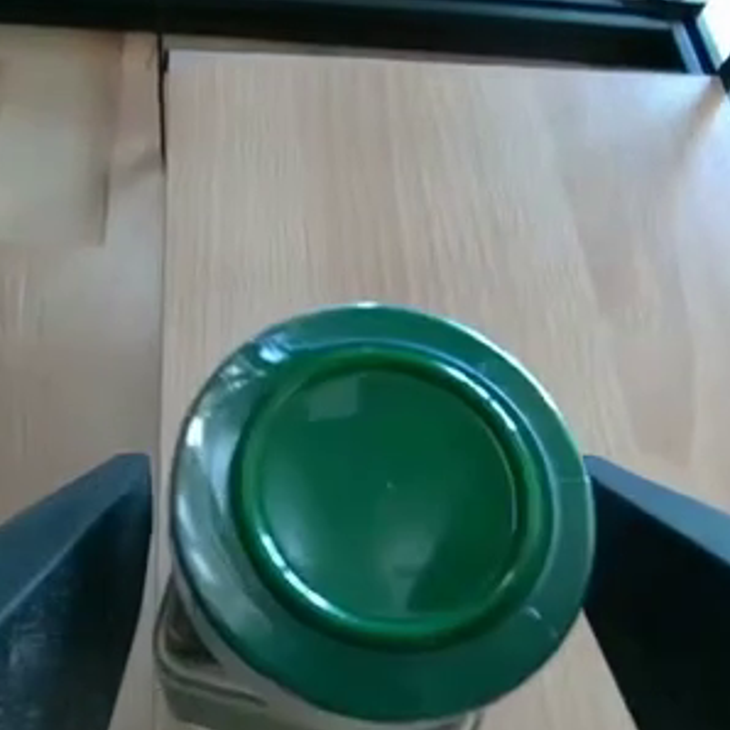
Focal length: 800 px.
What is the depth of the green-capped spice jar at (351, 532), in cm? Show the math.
Actual size ≈ 4.3 cm
Endpoints: (173, 515), (592, 556)
Size in pixels = √((592 − 173)² + (556 − 515)²) = 421 px
Depth = focal length × actual size / size in pixels = 800 × 4.3 / 421 = 8.2 cm
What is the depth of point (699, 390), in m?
0.217
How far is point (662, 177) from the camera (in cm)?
25.4
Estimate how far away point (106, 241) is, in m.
0.274
